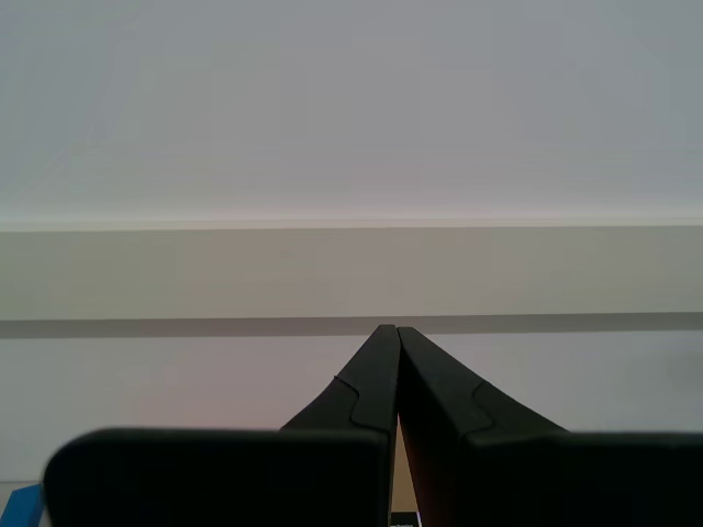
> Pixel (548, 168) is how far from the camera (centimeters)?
39.7 centimeters
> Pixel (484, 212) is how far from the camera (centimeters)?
41.1 centimeters
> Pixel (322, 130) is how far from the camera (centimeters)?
39.6 centimeters
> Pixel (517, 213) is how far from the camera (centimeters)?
41.1 centimeters
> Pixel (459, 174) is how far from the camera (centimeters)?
40.1 centimeters
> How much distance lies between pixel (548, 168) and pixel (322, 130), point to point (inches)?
8.3 inches
